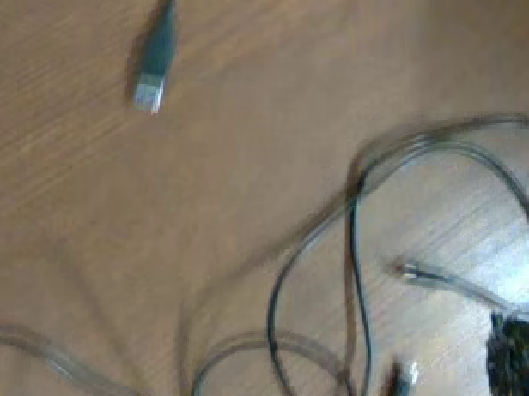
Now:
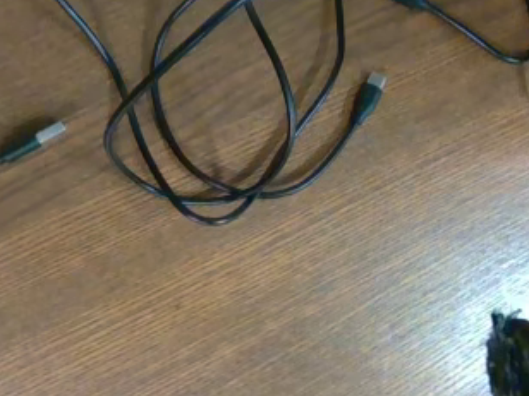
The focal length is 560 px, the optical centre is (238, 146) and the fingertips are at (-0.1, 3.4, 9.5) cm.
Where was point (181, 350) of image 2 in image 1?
out of view
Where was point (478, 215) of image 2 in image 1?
out of view
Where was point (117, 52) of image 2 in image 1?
out of view
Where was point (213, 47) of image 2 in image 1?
[247, 378]
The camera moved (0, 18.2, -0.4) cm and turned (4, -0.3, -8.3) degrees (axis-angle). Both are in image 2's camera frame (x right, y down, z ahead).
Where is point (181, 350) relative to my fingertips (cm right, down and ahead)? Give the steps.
Match in image 1: out of view, so can't triangulate
Depth ≈ 25.3 cm
Right of the camera = (x − centre x) × depth / focal length = (181 − 238) × 25.3 / 560 = -2.6 cm
Down from the camera = (y − centre y) × depth / focal length = (350 − 146) × 25.3 / 560 = 9.2 cm
Offset = (right, down, depth) − fingertips = (-2.6, 9.2, 25.3) − (-0.1, 3.4, 9.5) = (-2.5, 5.8, 15.8) cm
Is that point where the fingertips would close? no
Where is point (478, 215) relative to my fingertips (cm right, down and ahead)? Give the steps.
Match in image 1: out of view, so can't triangulate
Depth ≈ 28.5 cm
Right of the camera = (x − centre x) × depth / focal length = (478 − 238) × 28.5 / 560 = 12.2 cm
Down from the camera = (y − centre y) × depth / focal length = (215 − 146) × 28.5 / 560 = 3.5 cm
Offset = (right, down, depth) − fingertips = (12.2, 3.5, 28.5) − (-0.1, 3.4, 9.5) = (12.3, 0.1, 19.0) cm
Is that point where the fingertips would close? no
